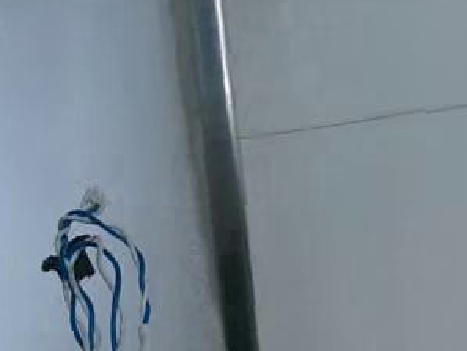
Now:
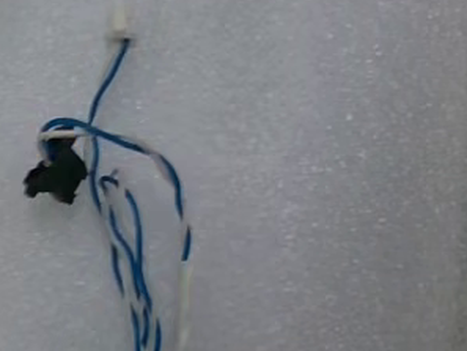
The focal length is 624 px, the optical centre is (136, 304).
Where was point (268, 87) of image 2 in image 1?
[76, 103]
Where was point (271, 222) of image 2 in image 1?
[86, 168]
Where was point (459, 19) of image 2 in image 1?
[159, 64]
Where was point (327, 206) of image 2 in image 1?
[111, 157]
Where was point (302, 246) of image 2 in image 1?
[102, 177]
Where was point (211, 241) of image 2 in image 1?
[58, 180]
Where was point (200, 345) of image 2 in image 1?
[59, 233]
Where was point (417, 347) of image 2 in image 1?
[163, 220]
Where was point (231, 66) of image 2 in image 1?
[58, 95]
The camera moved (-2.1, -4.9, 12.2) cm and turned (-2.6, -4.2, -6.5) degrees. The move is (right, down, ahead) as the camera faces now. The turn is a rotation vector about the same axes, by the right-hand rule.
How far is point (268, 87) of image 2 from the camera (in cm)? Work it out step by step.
In image 1: (76, 103)
Lens distortion: small
Without the rotation = (76, 103) rotated by (2.6, 4.2, 6.5) degrees = (146, 69)
Disparity in x = 146 - 268 = -122 px
Pixels from centre = 146 - 136 = 10 px
Depth = (focal length · move right - pixels from centre · move ahead) / disparity = (624 · (-2.1) - 10 · 12.2) / (-122) = (-1310.4 - 122) / (-122) = -1432.4 / (-122) = 11.7 cm
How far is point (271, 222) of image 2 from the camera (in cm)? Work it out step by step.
In image 1: (86, 168)
Lens distortion: small
Without the rotation = (86, 168) rotated by (2.6, 4.2, 6.5) degrees = (149, 136)
Disparity in x = 149 - 271 = -122 px
Pixels from centre = 149 - 136 = 13 px
Depth = (focal length · move right - pixels from centre · move ahead) / disparity = (624 · (-2.1) - 13 · 12.2) / (-122) = (-1310.4 - 158.6) / (-122) = -1469 / (-122) = 12.0 cm
